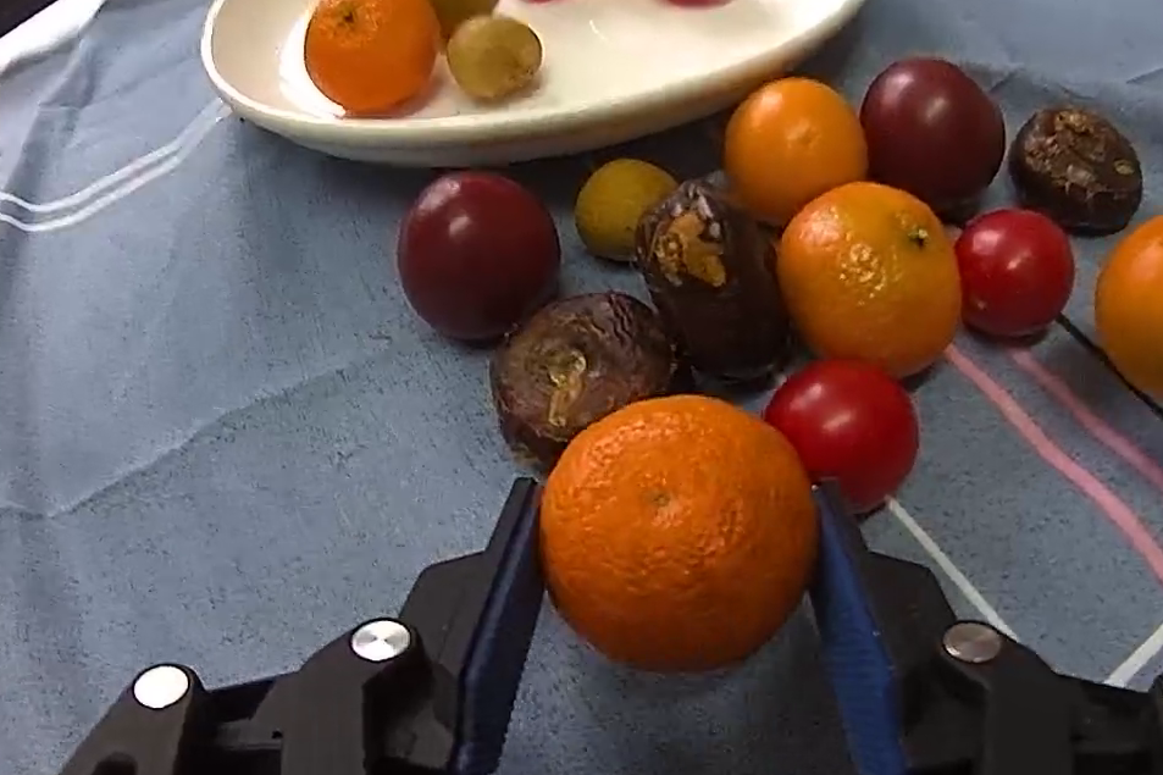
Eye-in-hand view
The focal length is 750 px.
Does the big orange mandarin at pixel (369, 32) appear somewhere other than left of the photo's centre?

no

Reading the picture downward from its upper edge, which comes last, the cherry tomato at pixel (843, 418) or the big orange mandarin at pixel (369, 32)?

the cherry tomato

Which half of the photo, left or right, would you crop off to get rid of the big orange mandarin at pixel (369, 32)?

left

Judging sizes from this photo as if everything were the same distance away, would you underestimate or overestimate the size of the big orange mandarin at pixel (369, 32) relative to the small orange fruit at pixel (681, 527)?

underestimate

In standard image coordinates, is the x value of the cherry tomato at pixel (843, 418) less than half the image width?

no

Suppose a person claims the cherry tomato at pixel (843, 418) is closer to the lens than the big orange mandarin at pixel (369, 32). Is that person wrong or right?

right

